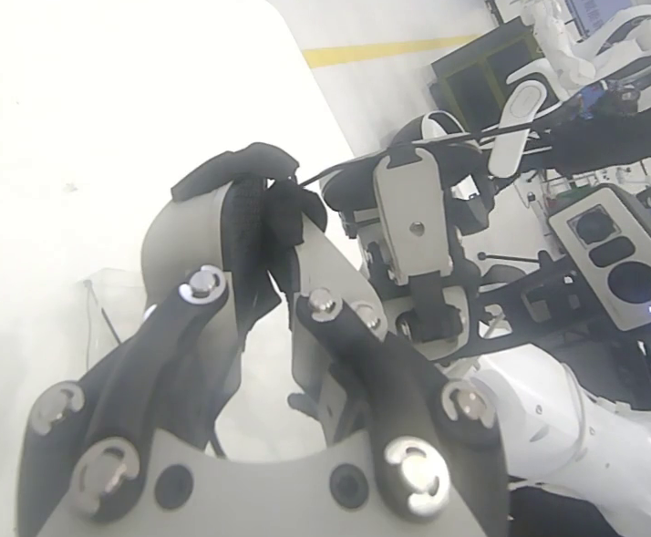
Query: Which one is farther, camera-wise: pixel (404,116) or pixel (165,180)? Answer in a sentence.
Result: Pixel (404,116) is further.
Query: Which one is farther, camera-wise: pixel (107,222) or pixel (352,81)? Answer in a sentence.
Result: Pixel (352,81) is further.
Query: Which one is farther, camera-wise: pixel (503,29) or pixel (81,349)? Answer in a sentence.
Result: Pixel (503,29) is further.
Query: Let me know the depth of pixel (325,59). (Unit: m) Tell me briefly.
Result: Depth: 2.1 metres.
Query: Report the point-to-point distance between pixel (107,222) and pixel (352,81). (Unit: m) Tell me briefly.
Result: roughly 2.2 metres
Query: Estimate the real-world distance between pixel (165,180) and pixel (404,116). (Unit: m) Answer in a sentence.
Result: I'd say 2.6 metres.
